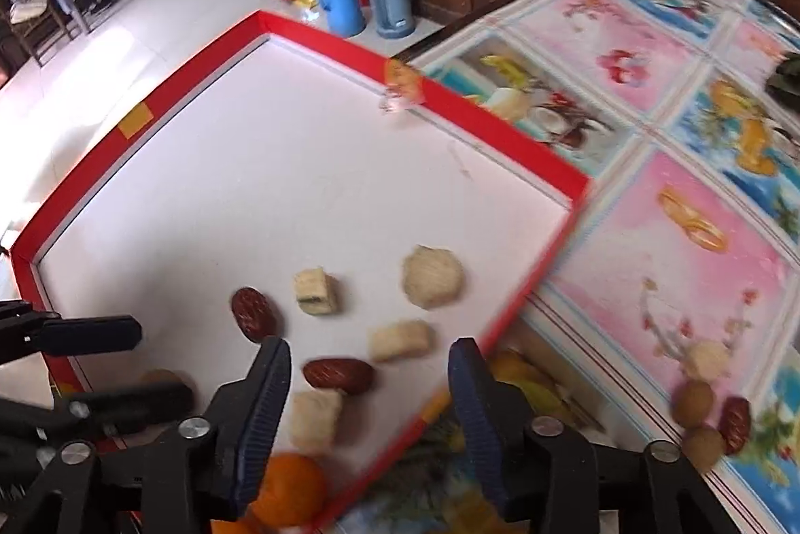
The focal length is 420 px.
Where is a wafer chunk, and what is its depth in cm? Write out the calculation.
Position in the image: (402, 337)
Opposite edges: (368, 345), (432, 335)
Size in the image = sqrt((432 - 368)^2 + (345 - 335)^2) = 65 px
Physical size: about 2.7 cm
Depth = focal length * physical size / size in the image = 420 * 2.7 / 65 = 17.4 cm
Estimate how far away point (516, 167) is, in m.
0.21
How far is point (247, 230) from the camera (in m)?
0.22
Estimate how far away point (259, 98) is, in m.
0.27
